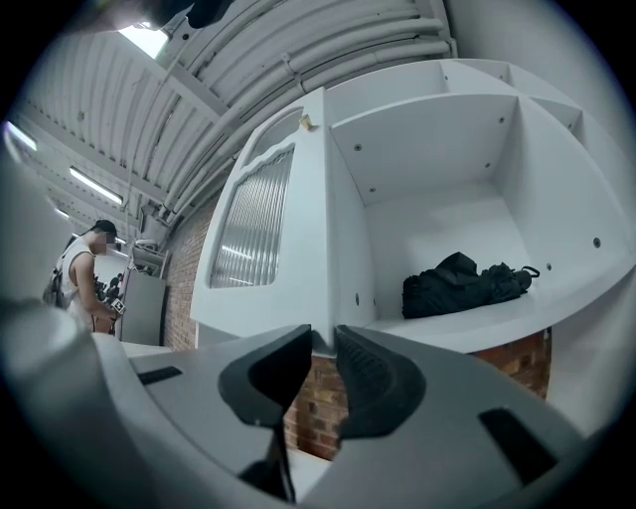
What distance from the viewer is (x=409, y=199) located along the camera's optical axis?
0.353 metres

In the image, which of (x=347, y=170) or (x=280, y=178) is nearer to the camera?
(x=280, y=178)

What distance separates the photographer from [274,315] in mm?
135

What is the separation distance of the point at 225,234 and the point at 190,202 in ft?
6.667

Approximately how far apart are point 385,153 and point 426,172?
0.122 m

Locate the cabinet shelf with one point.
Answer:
(462, 283)

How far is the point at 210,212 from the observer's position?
1.315m

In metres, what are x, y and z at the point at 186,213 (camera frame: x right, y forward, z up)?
(-2.184, 1.886, 0.617)

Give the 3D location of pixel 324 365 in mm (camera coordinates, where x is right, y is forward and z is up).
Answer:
(5, 382, -335)

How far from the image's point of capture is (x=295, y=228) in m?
0.155

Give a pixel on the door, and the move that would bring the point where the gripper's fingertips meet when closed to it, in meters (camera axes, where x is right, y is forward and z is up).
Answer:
(259, 240), offset (-0.081, 0.095, 0.069)

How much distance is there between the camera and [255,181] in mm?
270

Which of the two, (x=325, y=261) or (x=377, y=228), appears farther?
(x=377, y=228)

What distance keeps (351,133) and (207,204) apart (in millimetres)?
1943

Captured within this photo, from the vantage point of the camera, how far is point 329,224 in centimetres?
14.4

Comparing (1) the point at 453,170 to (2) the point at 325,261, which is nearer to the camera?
(2) the point at 325,261

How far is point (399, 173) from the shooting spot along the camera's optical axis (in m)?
0.301

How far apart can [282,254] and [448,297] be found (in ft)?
0.836

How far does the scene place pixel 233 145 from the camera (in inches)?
39.44
